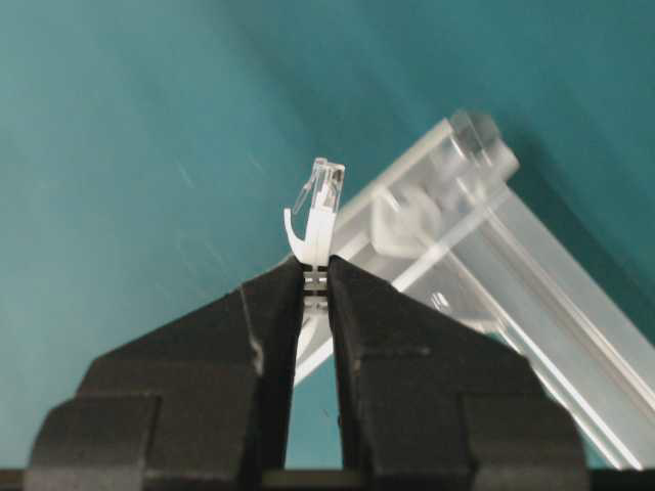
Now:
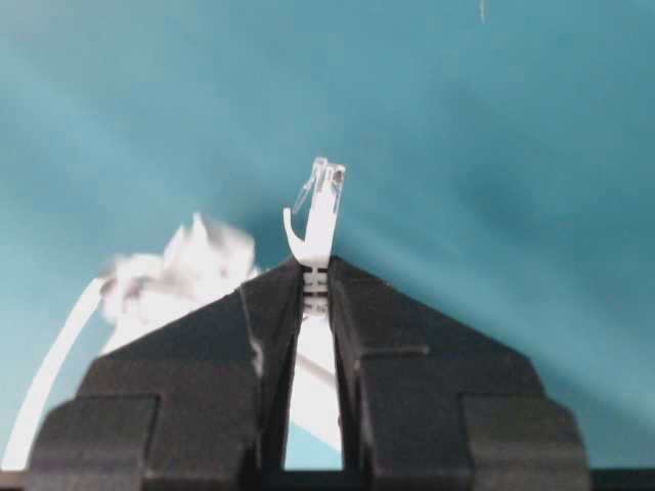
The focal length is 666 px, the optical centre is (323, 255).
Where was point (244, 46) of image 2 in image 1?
out of view
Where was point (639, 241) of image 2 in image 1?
out of view
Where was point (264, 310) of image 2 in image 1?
on the gripper
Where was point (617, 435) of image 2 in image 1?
out of view
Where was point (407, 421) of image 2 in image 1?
on the gripper
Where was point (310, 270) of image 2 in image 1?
moved
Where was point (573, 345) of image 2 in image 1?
out of view
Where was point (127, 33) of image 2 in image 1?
out of view
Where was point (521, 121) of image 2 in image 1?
out of view
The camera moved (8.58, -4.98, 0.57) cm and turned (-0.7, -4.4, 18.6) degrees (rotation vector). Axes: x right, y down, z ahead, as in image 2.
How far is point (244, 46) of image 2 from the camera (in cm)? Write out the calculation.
Match in image 1: out of view, so can't triangulate
Depth ≈ 24.4 cm
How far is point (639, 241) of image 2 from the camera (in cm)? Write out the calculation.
Match in image 1: out of view, so can't triangulate
Depth ≈ 21.8 cm
